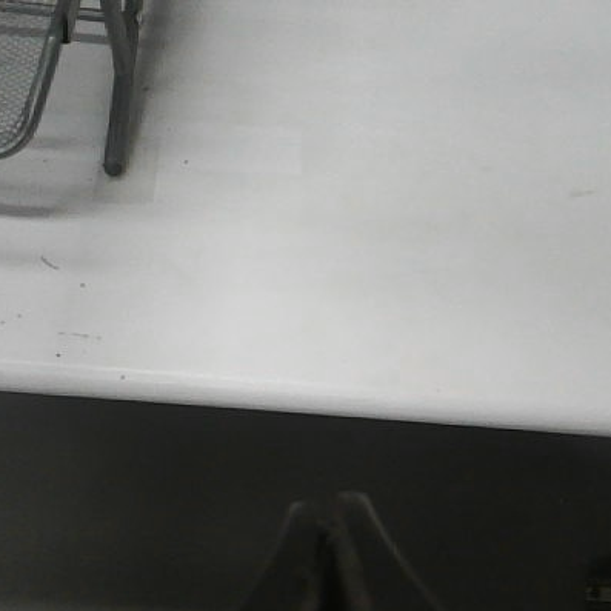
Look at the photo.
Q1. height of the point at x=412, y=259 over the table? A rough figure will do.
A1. Its height is 0 cm.

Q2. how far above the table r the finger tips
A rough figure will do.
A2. The tips are 21 cm up.

